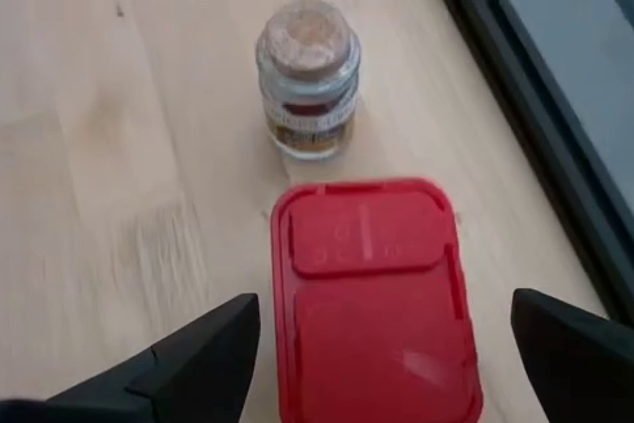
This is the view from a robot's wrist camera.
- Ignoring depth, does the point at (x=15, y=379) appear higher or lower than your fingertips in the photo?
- lower
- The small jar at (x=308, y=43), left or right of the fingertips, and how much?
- left 22mm
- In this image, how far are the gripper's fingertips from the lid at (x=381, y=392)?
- ~21mm
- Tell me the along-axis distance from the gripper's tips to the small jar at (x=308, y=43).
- ~67mm
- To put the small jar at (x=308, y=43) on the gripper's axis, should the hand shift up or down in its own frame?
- up
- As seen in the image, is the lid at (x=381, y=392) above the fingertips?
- no
